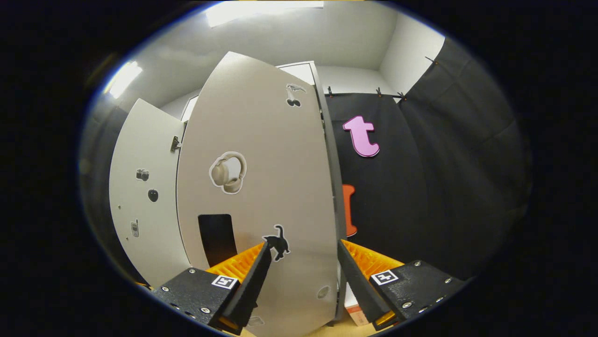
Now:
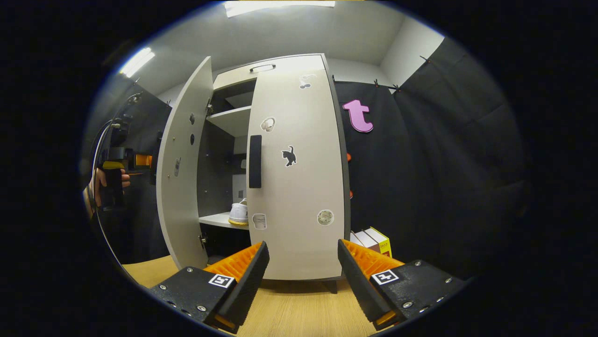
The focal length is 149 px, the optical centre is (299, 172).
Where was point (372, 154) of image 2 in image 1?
[379, 182]
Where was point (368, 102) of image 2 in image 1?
[372, 118]
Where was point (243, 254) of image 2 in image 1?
on the gripper
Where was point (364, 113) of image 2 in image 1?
[368, 132]
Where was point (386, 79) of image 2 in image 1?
[388, 86]
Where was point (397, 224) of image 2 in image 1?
[406, 257]
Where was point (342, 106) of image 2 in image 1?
[340, 127]
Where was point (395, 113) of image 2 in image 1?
[402, 128]
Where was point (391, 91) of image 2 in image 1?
[396, 101]
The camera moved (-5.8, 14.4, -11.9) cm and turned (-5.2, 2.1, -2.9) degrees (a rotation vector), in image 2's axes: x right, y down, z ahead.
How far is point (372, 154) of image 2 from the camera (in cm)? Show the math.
Match in image 1: (379, 182)
Lens distortion: too large to triangulate
Depth ~ 85.0 cm
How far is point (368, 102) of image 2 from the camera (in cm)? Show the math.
Match in image 1: (372, 118)
Lens distortion: too large to triangulate
Depth ~ 92.7 cm
